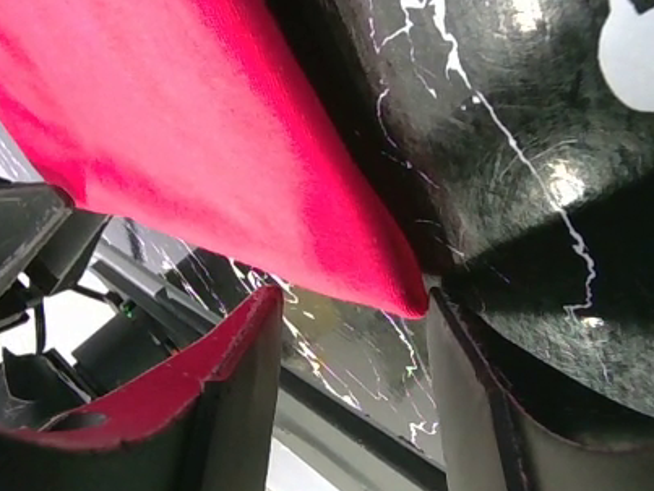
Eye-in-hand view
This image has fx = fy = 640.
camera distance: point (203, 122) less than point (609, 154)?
no
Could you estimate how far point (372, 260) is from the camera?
Along the camera's viewing axis, point (372, 260) is 5in out.
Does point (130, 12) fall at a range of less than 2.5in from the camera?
no
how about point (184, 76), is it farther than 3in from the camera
yes
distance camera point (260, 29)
From the lens, point (260, 29) is about 4in away.
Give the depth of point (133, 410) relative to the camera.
Point (133, 410) has a depth from the camera of 3in.
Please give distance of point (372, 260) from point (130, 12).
Point (372, 260) and point (130, 12) are 3in apart.
